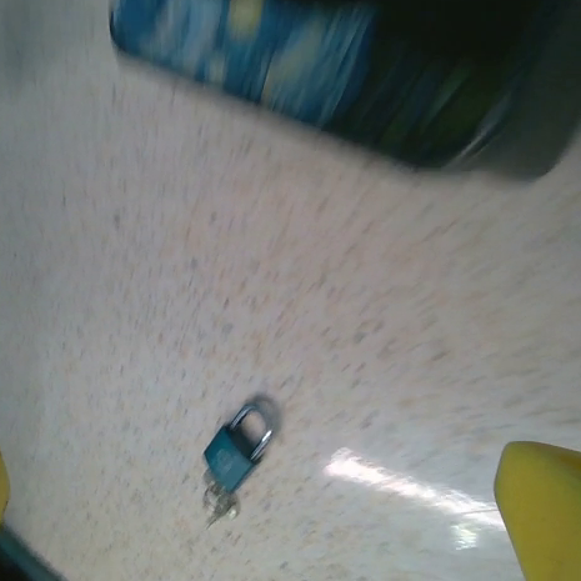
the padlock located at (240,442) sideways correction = Left: 0.3 cm
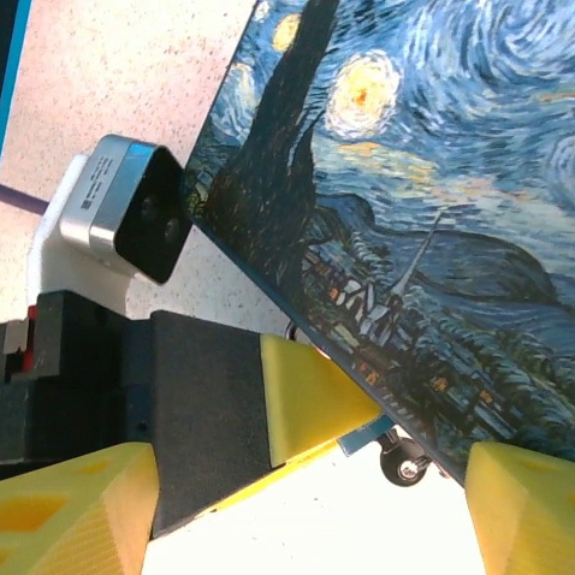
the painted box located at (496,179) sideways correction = Right: 3.5 cm
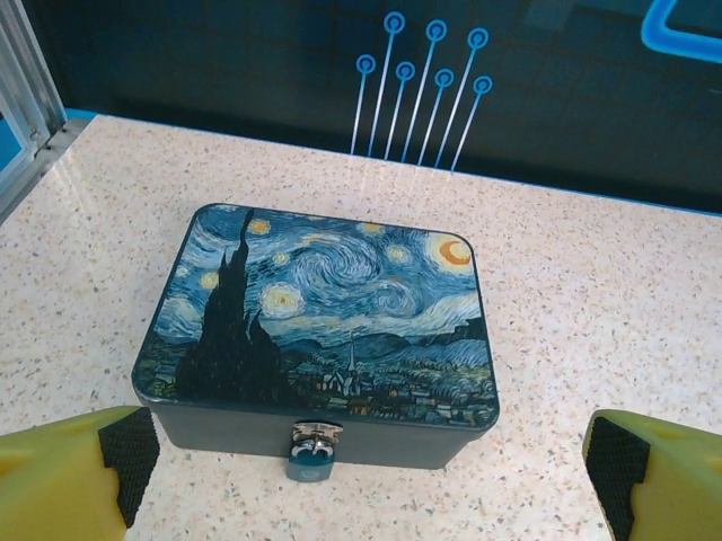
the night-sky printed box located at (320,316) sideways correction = Left: 2.5 cm
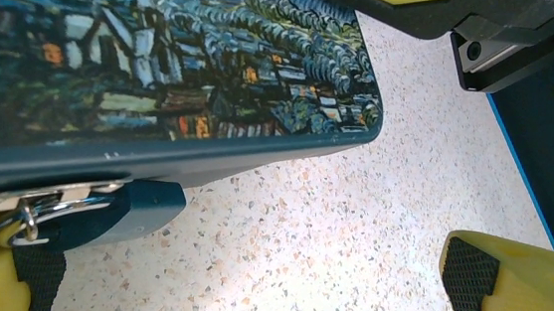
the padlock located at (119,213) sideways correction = Left: 2.5 cm
